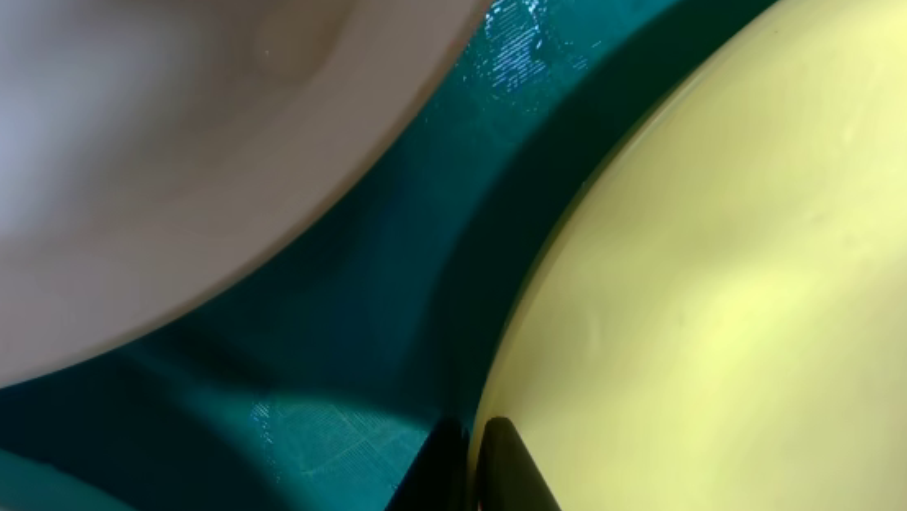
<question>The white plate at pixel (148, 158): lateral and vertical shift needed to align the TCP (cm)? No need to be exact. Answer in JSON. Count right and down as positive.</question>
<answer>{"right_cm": -4, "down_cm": -5}</answer>
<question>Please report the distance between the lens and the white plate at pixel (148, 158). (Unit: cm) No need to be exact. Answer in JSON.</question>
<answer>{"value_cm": 7}</answer>
